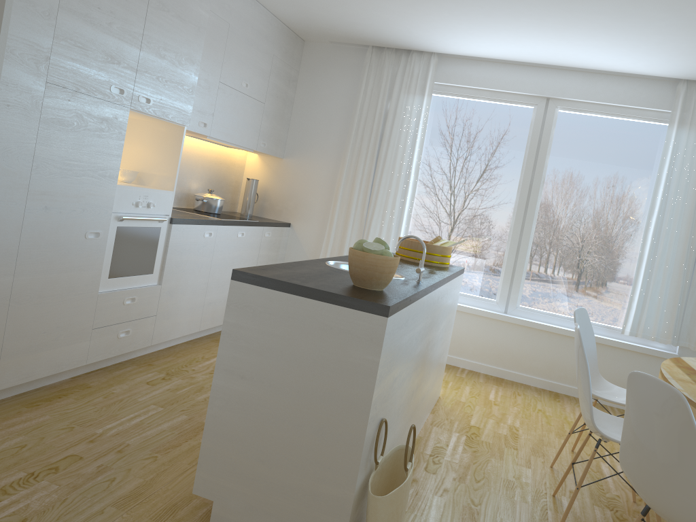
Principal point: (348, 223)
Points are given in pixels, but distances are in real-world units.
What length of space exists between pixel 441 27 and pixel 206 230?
234 cm

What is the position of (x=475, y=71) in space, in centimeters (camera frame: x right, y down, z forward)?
(113, -135, 533)

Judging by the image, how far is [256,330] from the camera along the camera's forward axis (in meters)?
2.17

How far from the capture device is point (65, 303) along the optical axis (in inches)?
123

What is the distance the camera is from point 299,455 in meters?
2.11

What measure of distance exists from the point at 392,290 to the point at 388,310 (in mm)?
395

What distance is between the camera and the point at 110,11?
9.95 feet

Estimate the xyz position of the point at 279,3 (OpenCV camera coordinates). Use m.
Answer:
(-0.54, -1.74, 4.77)

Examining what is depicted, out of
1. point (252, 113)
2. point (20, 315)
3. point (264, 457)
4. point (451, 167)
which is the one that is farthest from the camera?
point (451, 167)

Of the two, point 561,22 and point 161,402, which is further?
point 561,22

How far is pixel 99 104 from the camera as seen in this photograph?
3.08 meters

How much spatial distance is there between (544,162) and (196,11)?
10.3 feet

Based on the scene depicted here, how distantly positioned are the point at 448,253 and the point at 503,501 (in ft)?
5.34

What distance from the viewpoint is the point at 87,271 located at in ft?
10.6

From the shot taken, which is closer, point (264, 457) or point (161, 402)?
point (264, 457)

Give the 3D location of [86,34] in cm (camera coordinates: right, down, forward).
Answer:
(-126, -91, 291)

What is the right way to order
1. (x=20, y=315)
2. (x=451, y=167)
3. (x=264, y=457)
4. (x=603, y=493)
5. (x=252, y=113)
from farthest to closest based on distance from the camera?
(x=451, y=167), (x=252, y=113), (x=603, y=493), (x=20, y=315), (x=264, y=457)

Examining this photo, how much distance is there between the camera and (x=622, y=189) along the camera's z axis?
506cm

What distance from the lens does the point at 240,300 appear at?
2.19 meters

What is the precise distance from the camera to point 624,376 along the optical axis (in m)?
4.94

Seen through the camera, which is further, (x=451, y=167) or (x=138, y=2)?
(x=451, y=167)

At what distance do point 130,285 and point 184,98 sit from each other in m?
1.20

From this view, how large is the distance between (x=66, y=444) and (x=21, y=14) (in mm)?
1858
